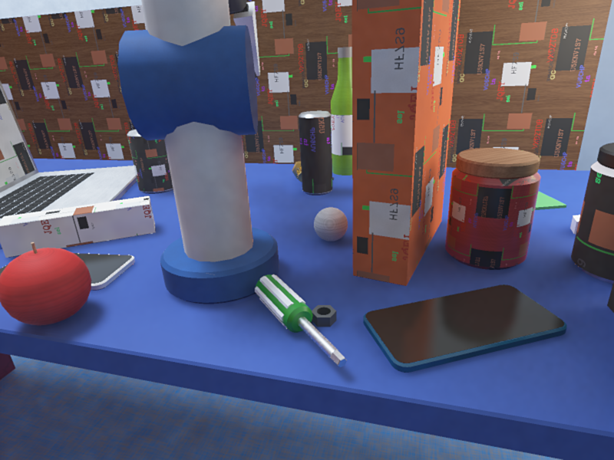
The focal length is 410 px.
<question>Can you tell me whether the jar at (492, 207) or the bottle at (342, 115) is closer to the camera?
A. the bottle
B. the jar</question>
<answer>B</answer>
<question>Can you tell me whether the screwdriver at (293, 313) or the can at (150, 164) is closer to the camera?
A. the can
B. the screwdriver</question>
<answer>B</answer>
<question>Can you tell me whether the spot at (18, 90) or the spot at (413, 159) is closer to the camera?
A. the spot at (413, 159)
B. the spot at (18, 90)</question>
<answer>A</answer>
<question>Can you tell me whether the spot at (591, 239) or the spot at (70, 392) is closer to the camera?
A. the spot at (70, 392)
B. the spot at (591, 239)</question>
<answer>B</answer>
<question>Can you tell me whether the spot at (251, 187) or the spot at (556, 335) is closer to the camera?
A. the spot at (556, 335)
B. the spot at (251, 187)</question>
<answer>A</answer>
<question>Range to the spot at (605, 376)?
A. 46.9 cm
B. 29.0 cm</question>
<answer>B</answer>
